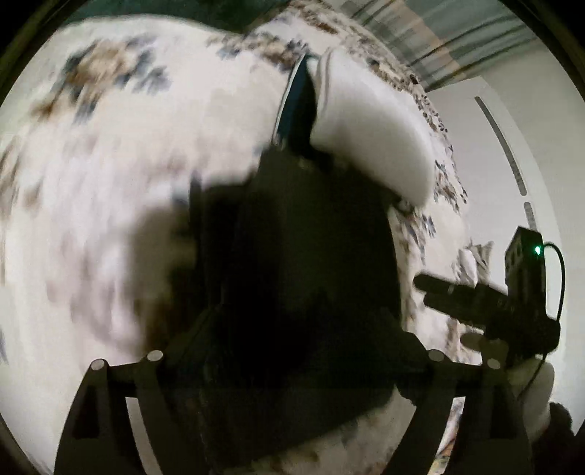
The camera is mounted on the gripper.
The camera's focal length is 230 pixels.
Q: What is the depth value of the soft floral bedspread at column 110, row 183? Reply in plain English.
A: The soft floral bedspread at column 110, row 183 lies at roughly 5.6 in from the camera.
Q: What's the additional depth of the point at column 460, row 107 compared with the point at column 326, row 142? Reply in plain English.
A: The depth of the point at column 460, row 107 exceeds that of the point at column 326, row 142 by 25.7 in.
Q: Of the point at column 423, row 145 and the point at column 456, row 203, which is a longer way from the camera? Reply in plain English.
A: Of the point at column 423, row 145 and the point at column 456, row 203, the more distant from the viewpoint is the point at column 456, row 203.
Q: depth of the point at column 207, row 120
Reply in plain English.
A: The point at column 207, row 120 sits 8.1 in from the camera.
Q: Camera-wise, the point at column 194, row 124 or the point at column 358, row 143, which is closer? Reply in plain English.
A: Of the point at column 194, row 124 and the point at column 358, row 143, the lower depth value goes to the point at column 194, row 124.
